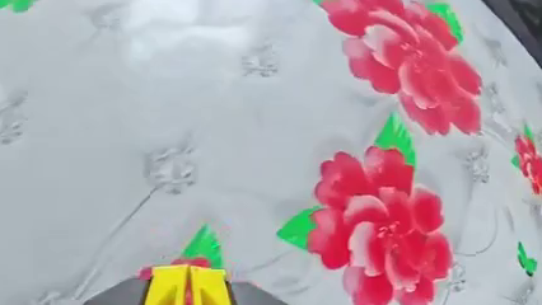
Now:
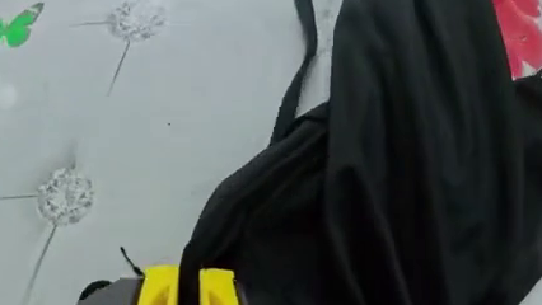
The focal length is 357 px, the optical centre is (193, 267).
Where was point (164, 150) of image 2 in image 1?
[97, 112]
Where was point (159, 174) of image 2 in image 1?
[86, 129]
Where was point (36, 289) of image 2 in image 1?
out of view
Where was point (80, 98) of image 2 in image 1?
[47, 60]
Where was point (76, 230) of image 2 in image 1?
[1, 156]
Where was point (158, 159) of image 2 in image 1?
[89, 118]
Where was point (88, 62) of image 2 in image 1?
[64, 38]
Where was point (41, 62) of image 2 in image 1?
[29, 29]
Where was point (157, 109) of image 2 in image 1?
[103, 82]
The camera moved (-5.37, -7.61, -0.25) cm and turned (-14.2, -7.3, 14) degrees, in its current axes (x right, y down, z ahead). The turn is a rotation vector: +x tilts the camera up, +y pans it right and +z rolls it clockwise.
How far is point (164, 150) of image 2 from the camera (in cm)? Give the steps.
In image 1: (97, 112)
Lens distortion: too large to triangulate
Estimated depth ≈ 21.4 cm
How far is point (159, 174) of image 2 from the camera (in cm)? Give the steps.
In image 1: (86, 129)
Lens distortion: too large to triangulate
Estimated depth ≈ 21.5 cm
